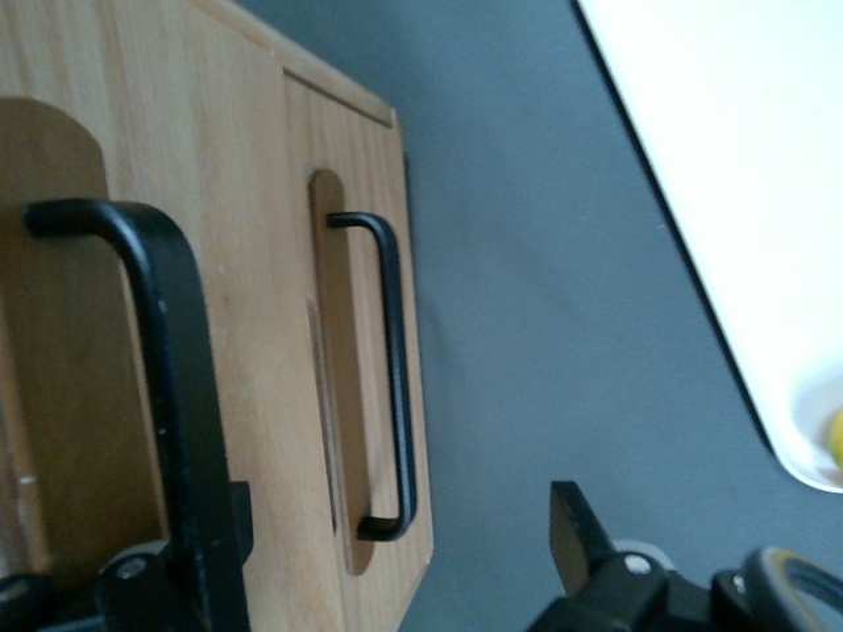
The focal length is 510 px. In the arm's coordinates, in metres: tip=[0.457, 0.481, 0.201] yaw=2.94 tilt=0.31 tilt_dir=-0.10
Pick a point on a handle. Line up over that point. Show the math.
Handle: pixel (382, 529)
Going straight down, the gripper lands at: (510, 341)
Gap right in the picture ≈ -0.045 m
Gap up in the picture ≈ -0.075 m
Picture right, in the arm's axes = (cos(yaw), sin(yaw)) = (cos(2.94), sin(2.94)) = (-0.980, 0.200)
Picture up, in the arm's axes = (-sin(yaw), cos(yaw)) = (-0.200, -0.980)
Move = gap right × picture right + gap up × picture up = -0.045 × (-0.980, 0.200) + (-0.075) × (-0.200, -0.980) = (0.059, 0.065) m
New position = tip + move = (0.457, 0.481) + (0.059, 0.065) = (0.516, 0.546) m
Length of the move = √(0.059² + 0.065²) = 0.088 m
Lined up already (within 0.02 m)? 0.088 ≥ 0.02, so no
